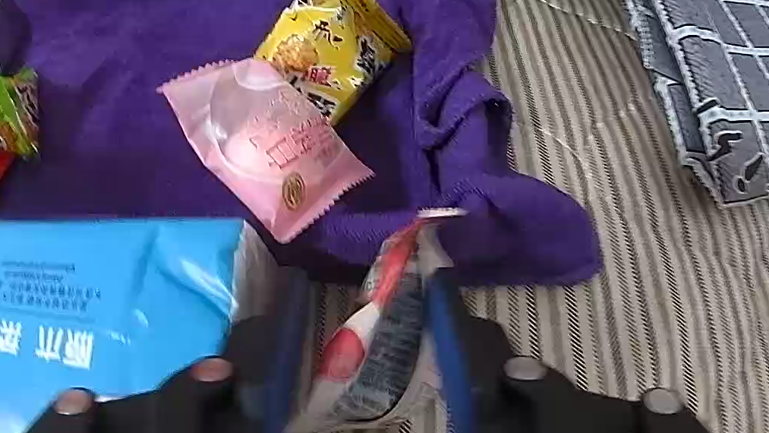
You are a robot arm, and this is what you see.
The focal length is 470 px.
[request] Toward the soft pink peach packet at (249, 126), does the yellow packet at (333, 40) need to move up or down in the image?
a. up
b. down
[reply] b. down
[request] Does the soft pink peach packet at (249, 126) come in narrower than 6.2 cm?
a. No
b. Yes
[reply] b. Yes
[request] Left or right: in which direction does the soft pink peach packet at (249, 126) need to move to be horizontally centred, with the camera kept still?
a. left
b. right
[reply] b. right
